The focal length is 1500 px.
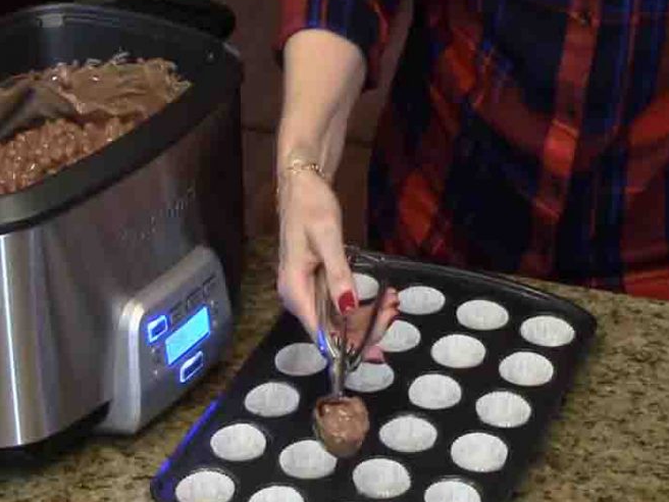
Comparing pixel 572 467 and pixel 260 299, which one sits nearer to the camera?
pixel 572 467

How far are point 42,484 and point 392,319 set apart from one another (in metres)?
0.26

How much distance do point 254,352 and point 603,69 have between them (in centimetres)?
39

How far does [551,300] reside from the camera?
3.69ft

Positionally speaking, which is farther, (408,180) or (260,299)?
(408,180)

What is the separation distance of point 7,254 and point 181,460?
0.18 m

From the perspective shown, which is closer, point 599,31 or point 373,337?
point 373,337

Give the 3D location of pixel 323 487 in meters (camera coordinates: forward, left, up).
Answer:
(0.94, 0.01, -0.15)

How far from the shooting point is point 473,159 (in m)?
1.35

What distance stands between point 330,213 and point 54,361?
216 mm

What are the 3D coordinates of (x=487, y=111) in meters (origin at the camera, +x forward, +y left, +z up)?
(1.31, -0.13, 0.12)

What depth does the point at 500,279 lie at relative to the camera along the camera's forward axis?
115cm

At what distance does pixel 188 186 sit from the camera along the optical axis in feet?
3.36

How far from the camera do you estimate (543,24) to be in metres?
1.23

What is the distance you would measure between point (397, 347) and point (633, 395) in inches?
6.8

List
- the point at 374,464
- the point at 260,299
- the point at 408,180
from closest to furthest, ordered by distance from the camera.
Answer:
the point at 374,464, the point at 260,299, the point at 408,180

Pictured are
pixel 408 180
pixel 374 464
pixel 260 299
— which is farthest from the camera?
pixel 408 180

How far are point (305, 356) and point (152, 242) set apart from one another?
0.48 feet

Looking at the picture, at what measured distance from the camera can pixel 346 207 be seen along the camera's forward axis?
2.79 metres

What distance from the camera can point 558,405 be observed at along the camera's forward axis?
103 cm

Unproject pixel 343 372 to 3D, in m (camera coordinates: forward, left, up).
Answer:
(1.00, -0.01, -0.08)

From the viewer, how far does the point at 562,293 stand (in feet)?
3.91

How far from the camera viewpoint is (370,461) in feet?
3.17
